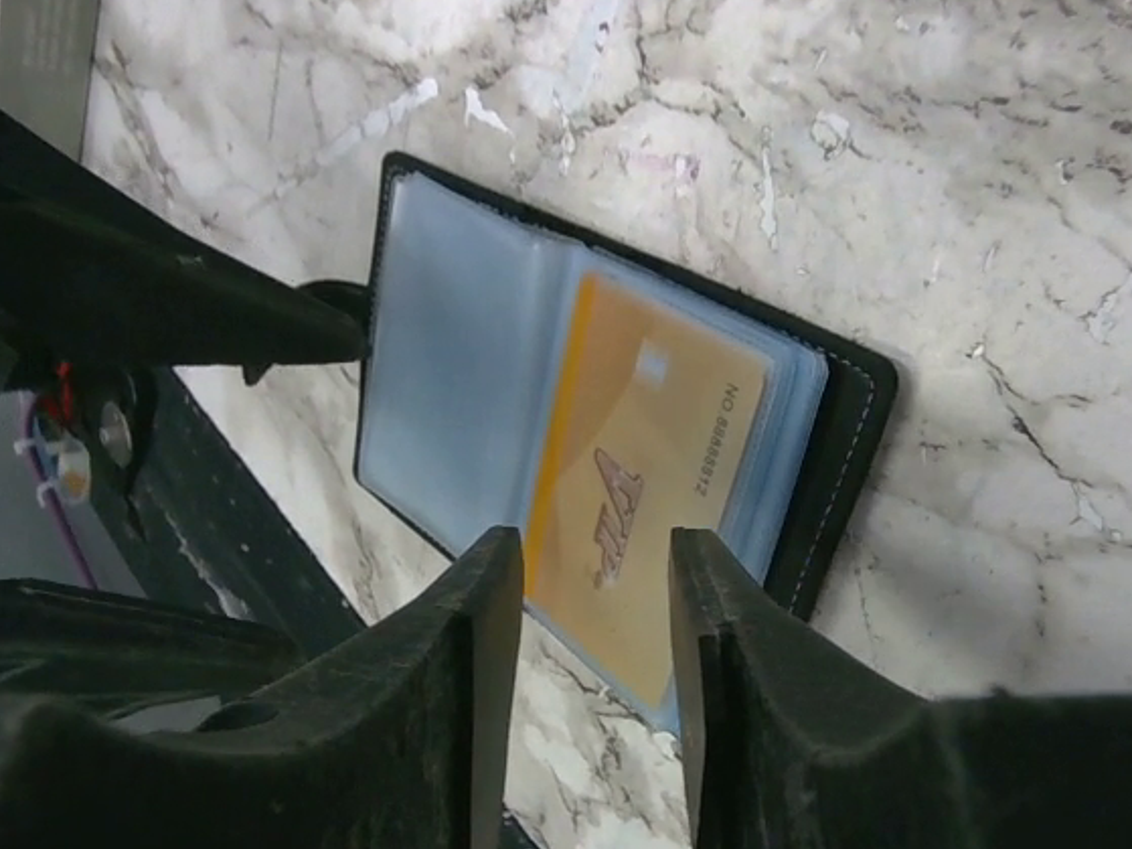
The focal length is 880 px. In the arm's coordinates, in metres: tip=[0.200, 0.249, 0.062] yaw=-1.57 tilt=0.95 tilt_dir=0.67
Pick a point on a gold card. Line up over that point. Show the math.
Gold card: at (659, 392)
Going straight down, the gripper lands at: (730, 495)
Offset right in the image: about -0.018 m
Offset up in the image: about 0.019 m
Image right, in the arm's axes = (cos(yaw), sin(yaw)) = (cos(-1.57), sin(-1.57)) = (0.001, -1.000)
Image up, in the arm's axes = (-sin(yaw), cos(yaw)) = (1.000, 0.001)
Move = offset right * image right + offset up * image up = -0.018 * (0.001, -1.000) + 0.019 * (1.000, 0.001) = (0.019, 0.018) m
Target = tip + move = (0.200, 0.249) + (0.019, 0.018) = (0.219, 0.267) m
Length of the move = sqrt(0.019^2 + 0.018^2) = 0.026 m
Already lined up (within 0.02 m)? 0.026 >= 0.02, so no
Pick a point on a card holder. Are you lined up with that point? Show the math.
Card holder: at (472, 280)
Going straight down, the gripper lands at: (730, 495)
Offset right in the image: about -0.079 m
Offset up in the image: about 0.042 m
Image right, in the arm's axes = (cos(yaw), sin(yaw)) = (cos(-1.57), sin(-1.57)) = (0.001, -1.000)
Image up, in the arm's axes = (-sin(yaw), cos(yaw)) = (1.000, 0.001)
Move = offset right * image right + offset up * image up = -0.079 * (0.001, -1.000) + 0.042 * (1.000, 0.001) = (0.042, 0.079) m
Target = tip + move = (0.200, 0.249) + (0.042, 0.079) = (0.242, 0.328) m
Length of the move = sqrt(0.042^2 + 0.079^2) = 0.089 m
Lined up (within 0.02 m)? 0.089 >= 0.02, so no
